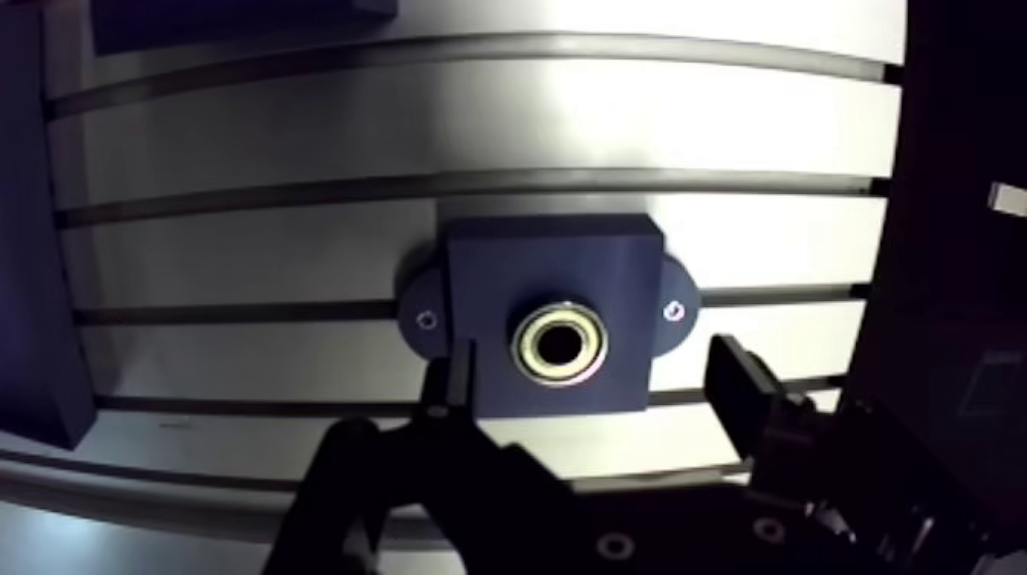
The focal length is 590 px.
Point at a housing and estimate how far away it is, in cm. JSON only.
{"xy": [550, 253], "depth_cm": 19.7}
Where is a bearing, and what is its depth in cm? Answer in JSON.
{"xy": [561, 343], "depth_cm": 21.1}
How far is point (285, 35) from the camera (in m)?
0.185
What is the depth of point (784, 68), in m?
0.197
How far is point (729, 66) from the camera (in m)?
0.192
